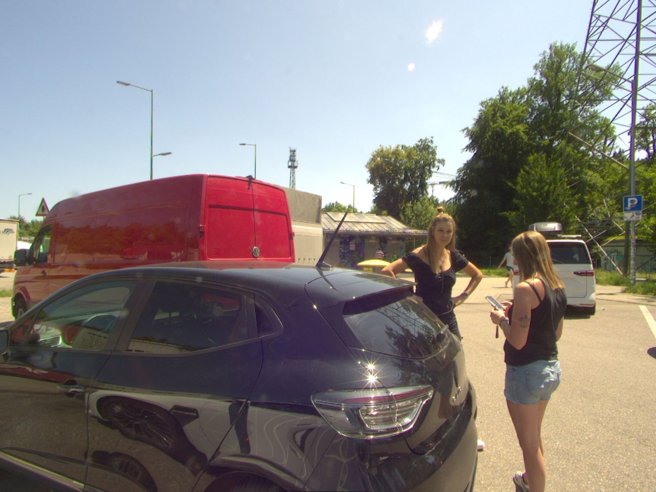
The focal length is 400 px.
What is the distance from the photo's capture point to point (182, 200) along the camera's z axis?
16.8 ft

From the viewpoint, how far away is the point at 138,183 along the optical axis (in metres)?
5.79

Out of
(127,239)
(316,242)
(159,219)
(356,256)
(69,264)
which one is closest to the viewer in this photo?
(159,219)

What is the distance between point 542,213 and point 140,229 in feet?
107

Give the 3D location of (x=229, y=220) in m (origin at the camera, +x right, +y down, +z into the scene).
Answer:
(-1.29, -0.31, 5.23)

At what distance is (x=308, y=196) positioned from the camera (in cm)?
921

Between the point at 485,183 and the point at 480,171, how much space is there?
630 cm

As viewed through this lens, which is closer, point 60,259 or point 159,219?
point 159,219

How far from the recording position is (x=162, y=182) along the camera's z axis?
5466 mm

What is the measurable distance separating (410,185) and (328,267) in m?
66.8

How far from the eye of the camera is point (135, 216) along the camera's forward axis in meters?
5.69

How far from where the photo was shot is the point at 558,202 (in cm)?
3206

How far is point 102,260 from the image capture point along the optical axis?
6120mm

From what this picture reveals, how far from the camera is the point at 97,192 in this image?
6524 mm

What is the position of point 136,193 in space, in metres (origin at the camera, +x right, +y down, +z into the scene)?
(-2.76, -0.73, 5.76)

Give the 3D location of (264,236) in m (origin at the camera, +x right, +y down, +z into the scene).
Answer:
(-0.90, -0.13, 5.67)

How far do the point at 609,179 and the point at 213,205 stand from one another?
2719 inches

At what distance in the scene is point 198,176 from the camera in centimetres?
506

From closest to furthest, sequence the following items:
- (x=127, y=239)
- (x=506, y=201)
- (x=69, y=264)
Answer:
(x=127, y=239) → (x=69, y=264) → (x=506, y=201)

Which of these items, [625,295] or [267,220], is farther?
[625,295]

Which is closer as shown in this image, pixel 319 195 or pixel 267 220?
pixel 267 220

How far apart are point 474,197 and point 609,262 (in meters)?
18.5

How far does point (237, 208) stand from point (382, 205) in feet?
196
